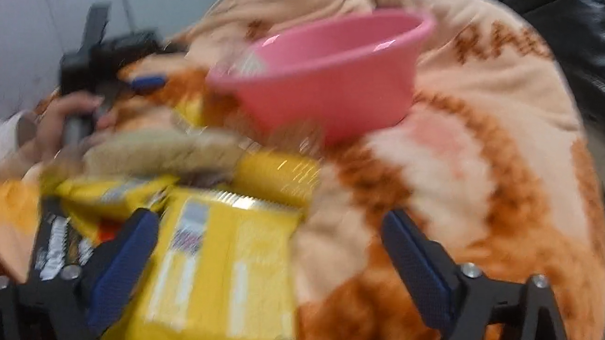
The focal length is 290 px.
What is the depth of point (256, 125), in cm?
33.2
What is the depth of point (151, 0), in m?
1.902
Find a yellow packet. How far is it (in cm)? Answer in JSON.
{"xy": [283, 178], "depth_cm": 19.7}
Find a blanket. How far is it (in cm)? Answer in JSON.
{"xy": [487, 161], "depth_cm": 16.8}
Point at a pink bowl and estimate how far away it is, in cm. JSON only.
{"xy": [343, 73], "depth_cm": 24.9}
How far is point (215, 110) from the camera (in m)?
0.366
